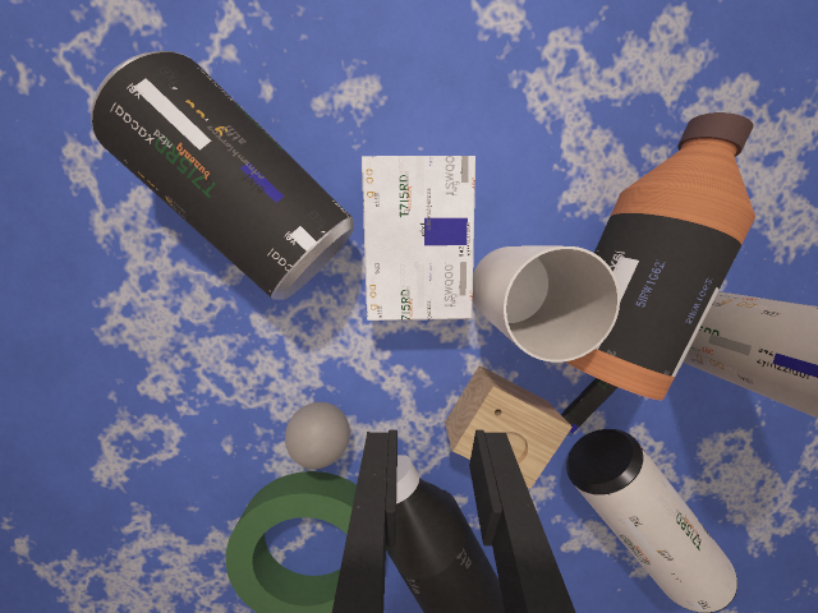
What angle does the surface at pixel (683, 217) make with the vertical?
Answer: roughly 59 degrees
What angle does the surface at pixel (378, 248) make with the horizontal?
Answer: roughly 0 degrees
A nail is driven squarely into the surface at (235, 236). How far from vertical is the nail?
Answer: roughly 24 degrees
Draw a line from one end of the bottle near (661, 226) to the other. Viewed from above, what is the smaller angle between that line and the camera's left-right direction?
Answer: roughly 71 degrees
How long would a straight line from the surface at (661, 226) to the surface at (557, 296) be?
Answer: roughly 0.067 m
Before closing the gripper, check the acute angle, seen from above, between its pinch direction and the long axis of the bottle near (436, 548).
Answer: roughly 63 degrees
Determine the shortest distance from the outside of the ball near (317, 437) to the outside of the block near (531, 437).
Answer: roughly 0.069 m
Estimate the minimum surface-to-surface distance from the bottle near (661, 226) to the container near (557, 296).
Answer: roughly 0.006 m
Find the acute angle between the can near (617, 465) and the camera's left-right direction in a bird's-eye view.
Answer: roughly 50 degrees
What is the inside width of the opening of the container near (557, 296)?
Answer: roughly 0.054 m
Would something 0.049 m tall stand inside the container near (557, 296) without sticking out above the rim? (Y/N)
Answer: Y
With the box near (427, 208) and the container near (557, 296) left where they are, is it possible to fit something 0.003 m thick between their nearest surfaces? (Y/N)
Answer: Y
